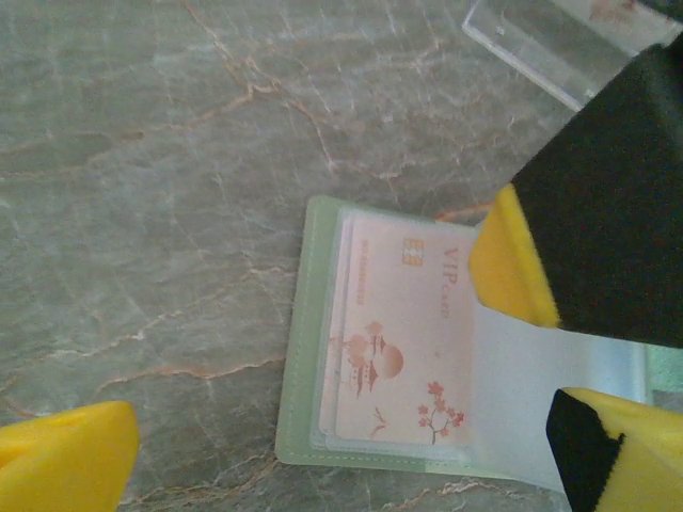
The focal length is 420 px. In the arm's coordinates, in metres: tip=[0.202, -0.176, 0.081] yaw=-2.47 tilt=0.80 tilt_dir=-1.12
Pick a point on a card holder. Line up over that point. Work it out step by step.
Card holder: pixel (304, 351)
Where the gripper would land: (303, 406)
Offset right in the picture ≈ 0.000 m
Offset up in the picture ≈ 0.021 m
Picture right, in the arm's axes = (cos(yaw), sin(yaw)) = (cos(-2.47), sin(-2.47)) = (-0.783, -0.622)
Picture up, in the arm's axes = (-sin(yaw), cos(yaw)) = (0.622, -0.783)
Move = offset right × picture right + offset up × picture up = 0.000 × (-0.783, -0.622) + 0.021 × (0.622, -0.783) = (0.013, -0.016) m
Goal = tip + move = (0.202, -0.176) + (0.013, -0.016) = (0.215, -0.192) m
Distance to move = √(0.013² + (-0.016)²) = 0.021 m
Lined up already (within 0.02 m)? 0.021 ≥ 0.02, so no
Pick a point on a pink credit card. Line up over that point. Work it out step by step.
Pink credit card: pixel (395, 340)
Where the gripper would land: (303, 406)
Offset right in the picture ≈ 0.036 m
Offset up in the picture ≈ 0.024 m
Picture right, in the arm's axes = (cos(yaw), sin(yaw)) = (cos(-2.47), sin(-2.47)) = (-0.783, -0.622)
Picture up, in the arm's axes = (-sin(yaw), cos(yaw)) = (0.622, -0.783)
Move = offset right × picture right + offset up × picture up = 0.036 × (-0.783, -0.622) + 0.024 × (0.622, -0.783) = (-0.013, -0.041) m
Goal = tip + move = (0.202, -0.176) + (-0.013, -0.041) = (0.189, -0.217) m
Distance to move = √((-0.013)² + (-0.041)²) = 0.043 m
Lined up already (within 0.02 m)? 0.043 ≥ 0.02, so no
